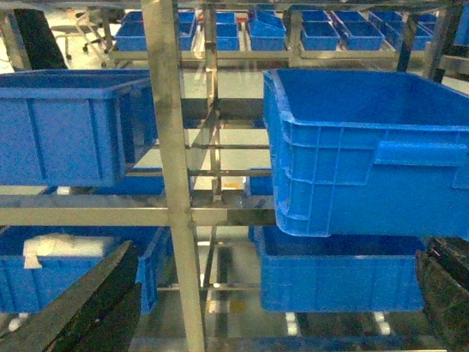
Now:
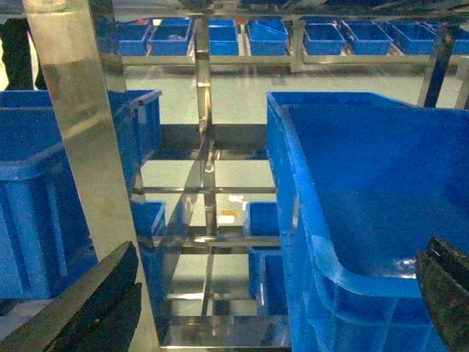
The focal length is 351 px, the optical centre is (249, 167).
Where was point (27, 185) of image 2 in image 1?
[107, 103]
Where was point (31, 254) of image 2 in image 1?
[105, 152]
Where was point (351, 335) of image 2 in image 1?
[299, 152]
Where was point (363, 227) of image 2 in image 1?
hidden
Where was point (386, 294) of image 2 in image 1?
[313, 122]
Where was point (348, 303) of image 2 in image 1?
[297, 134]
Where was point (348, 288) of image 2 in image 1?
[295, 119]
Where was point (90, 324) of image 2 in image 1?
on the gripper
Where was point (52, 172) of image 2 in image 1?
[119, 99]
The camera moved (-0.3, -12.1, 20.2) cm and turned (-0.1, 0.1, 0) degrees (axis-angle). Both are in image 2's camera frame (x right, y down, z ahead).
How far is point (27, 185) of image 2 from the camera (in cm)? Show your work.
Same point in image 1: (107, 103)
Lens distortion: small
With the camera's turn undone = (107, 103) rotated by (0.1, -0.1, 0) degrees = (106, 102)
Parallax in y = 102 - 185 = -83 px
Pixels from centre = 102 - 167 = -65 px
Depth = (focal length * move down - pixels from centre * move ahead) / parallax = (351 * (-12.1) - (-65) * 20.2) / (-83) = (-4247.1 - (-1313)) / (-83) = -2934.1 / (-83) = 35.4 cm
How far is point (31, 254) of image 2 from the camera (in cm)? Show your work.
Same point in image 1: (105, 152)
Lens distortion: small
With the camera's turn undone = (105, 152) rotated by (0.1, -0.1, 0) degrees = (104, 151)
Parallax in y = 151 - 254 = -103 px
Pixels from centre = 151 - 167 = -16 px
Depth = (focal length * move down - pixels from centre * move ahead) / parallax = (351 * (-12.1) - (-16) * 20.2) / (-103) = (-4247.1 - (-323.2)) / (-103) = -3923.9 / (-103) = 38.1 cm
